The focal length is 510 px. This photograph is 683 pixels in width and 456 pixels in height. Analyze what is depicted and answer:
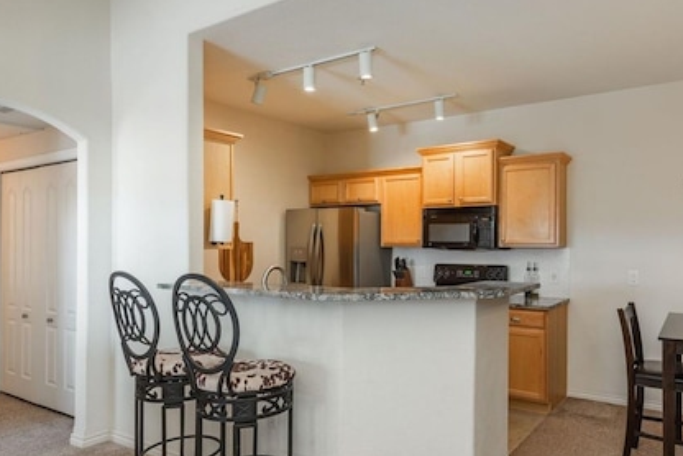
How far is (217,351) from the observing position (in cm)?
243

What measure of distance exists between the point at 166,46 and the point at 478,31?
200cm

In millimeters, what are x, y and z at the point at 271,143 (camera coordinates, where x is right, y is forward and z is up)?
(-719, 5650, 901)

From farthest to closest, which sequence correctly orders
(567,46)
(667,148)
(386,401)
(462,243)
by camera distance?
(462,243) > (667,148) > (567,46) > (386,401)

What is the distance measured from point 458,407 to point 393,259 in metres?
3.12

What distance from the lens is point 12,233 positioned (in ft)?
16.4

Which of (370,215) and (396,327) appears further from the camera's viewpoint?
(370,215)

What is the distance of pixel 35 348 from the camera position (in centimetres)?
474

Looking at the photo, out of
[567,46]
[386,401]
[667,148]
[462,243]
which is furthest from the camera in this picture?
[462,243]

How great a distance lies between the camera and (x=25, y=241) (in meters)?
4.87

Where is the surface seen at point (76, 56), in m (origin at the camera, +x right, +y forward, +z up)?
(-1.78, 3.75, 1.16)

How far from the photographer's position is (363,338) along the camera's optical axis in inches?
99.4

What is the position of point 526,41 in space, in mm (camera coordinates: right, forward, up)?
(1226, 3298, 1229)

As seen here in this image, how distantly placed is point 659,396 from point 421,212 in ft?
8.83

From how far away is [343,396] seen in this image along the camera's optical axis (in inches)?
99.3

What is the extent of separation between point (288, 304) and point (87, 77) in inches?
90.5

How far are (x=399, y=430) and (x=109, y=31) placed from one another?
3395 millimetres

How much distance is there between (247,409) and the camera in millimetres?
2330

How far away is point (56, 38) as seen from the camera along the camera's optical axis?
3.65 metres

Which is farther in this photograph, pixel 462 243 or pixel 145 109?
pixel 462 243

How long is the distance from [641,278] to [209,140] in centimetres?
366

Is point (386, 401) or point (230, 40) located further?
point (230, 40)

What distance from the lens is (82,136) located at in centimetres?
376
